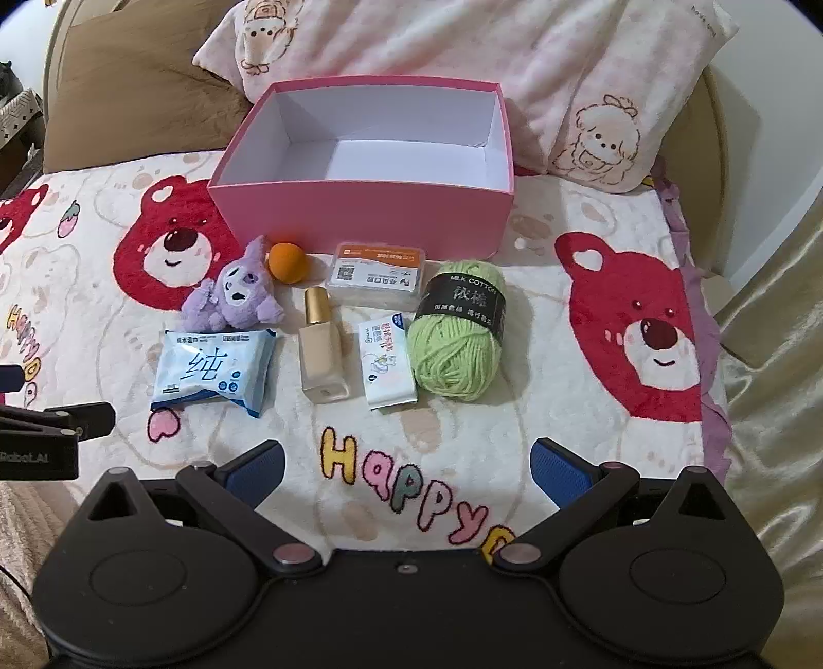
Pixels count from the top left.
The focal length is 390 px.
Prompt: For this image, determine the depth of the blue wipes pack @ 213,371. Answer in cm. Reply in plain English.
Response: About 31.8 cm.

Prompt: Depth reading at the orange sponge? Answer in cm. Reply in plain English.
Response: Maybe 36.4 cm.

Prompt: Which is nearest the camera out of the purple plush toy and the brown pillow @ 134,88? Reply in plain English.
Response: The purple plush toy is closest.

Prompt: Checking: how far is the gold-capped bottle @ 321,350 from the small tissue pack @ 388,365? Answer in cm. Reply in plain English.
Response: Estimated: 6.0 cm.

